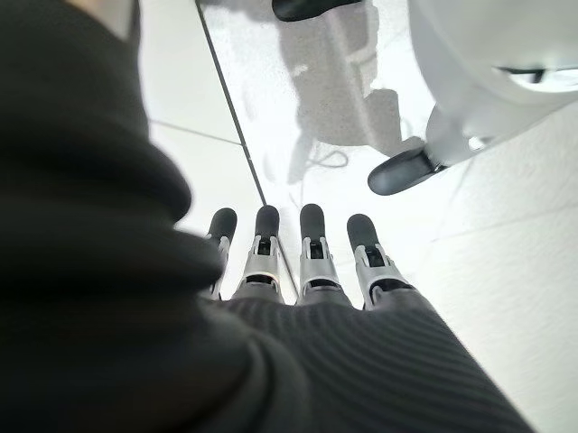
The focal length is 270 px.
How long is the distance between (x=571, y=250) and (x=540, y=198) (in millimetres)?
96

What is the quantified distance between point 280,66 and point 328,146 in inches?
6.93

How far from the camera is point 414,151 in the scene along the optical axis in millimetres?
435

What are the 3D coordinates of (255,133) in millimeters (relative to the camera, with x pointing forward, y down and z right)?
(534, -171, -19)

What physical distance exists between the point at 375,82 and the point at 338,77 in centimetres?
6.4

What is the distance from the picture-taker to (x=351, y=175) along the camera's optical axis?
496 millimetres

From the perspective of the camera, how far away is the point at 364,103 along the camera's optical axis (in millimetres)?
470

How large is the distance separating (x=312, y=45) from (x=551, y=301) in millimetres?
596

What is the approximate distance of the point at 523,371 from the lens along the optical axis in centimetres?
45.3

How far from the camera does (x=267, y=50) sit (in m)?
0.506

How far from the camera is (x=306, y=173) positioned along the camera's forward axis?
1.702 ft

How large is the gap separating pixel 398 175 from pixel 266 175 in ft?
0.784

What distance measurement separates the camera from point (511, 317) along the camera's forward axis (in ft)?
1.478

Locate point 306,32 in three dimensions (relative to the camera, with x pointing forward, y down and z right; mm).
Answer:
(483, -335, 75)

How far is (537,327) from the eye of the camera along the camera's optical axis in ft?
1.440

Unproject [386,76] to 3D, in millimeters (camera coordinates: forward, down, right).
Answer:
(454, -242, 206)

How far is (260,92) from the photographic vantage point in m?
0.520

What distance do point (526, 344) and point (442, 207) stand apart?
0.904 feet
